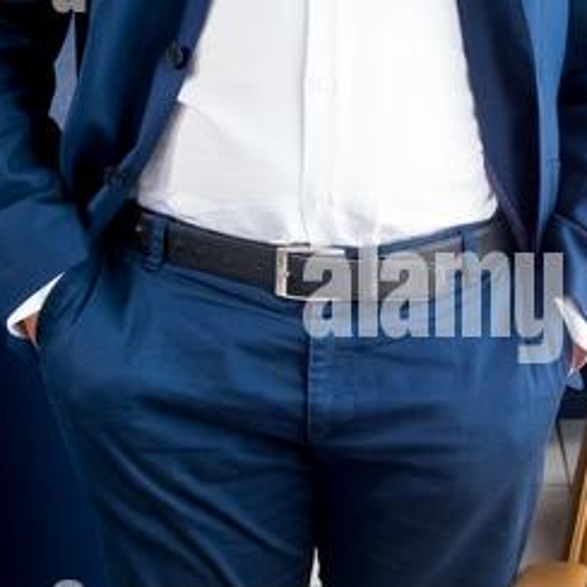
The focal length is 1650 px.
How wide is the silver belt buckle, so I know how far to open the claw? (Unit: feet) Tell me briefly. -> Looks like 0.2 feet.
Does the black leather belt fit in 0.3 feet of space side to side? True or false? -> true
